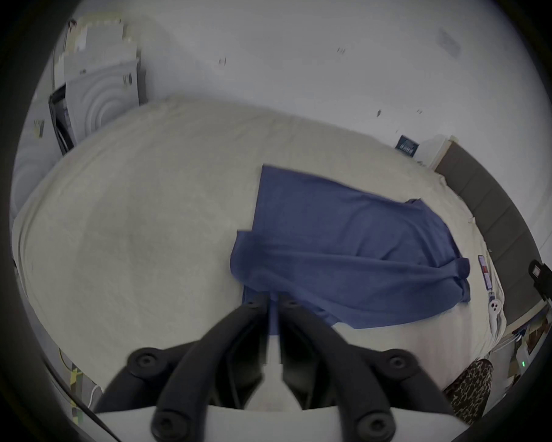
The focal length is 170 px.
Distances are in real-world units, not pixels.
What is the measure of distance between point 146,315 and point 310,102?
43.58 inches

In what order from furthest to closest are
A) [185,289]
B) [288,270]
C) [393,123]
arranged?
[393,123], [288,270], [185,289]

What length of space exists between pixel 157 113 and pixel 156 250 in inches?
29.59

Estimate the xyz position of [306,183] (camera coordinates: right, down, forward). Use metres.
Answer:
(0.067, -0.083, 0.375)

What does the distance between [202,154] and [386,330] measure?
1.727ft

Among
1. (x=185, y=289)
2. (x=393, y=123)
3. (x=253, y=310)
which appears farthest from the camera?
(x=393, y=123)

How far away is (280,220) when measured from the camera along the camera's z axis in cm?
29.8

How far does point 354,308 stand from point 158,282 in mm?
279

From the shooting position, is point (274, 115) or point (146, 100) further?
point (146, 100)

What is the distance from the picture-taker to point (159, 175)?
0.312 m

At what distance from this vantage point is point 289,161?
0.434 meters

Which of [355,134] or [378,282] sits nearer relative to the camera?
[378,282]

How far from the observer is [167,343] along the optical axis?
0.474 feet

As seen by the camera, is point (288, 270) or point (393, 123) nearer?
point (288, 270)

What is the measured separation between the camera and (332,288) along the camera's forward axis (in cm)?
23.6

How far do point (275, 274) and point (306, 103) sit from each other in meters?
0.981

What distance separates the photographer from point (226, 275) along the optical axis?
0.721 ft

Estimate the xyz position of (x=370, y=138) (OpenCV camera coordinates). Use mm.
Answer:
(572, -496, 865)

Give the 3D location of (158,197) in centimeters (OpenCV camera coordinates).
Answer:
(-22.4, -4.4, 27.7)

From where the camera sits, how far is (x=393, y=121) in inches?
31.60

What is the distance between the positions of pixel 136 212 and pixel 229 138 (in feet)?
1.116

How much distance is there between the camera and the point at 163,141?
406mm

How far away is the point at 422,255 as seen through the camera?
1.040 feet
